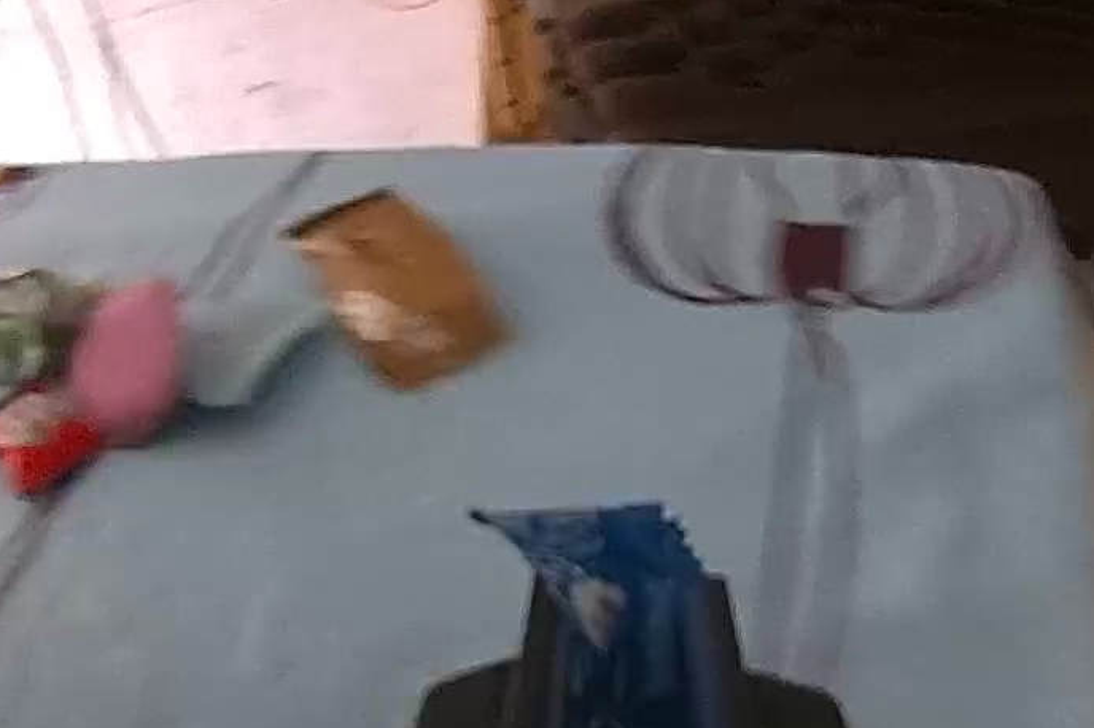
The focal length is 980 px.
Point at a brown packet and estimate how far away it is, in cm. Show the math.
Pixel: (409, 296)
Opposite edges: (337, 320), (458, 246)
Apparent span = √((458 − 337)² + (320 − 246)²) = 142 px
Real span ≈ 4.3 cm
Distance = focal length × real span / apparent span = 980 × 4.3 / 142 = 29.7 cm
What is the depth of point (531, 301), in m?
0.296
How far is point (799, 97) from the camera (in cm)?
103.0
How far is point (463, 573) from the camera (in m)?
0.218
